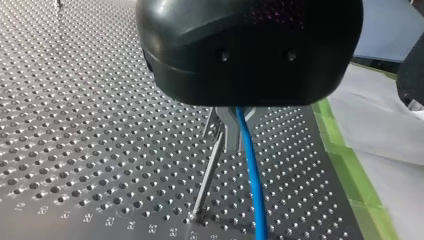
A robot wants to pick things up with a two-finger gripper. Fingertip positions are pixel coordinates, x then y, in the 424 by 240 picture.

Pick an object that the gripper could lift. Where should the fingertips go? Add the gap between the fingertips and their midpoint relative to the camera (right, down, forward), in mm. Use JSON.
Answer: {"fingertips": [[230, 156], [256, 188]], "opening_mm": 27, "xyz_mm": [16, 24, 174]}

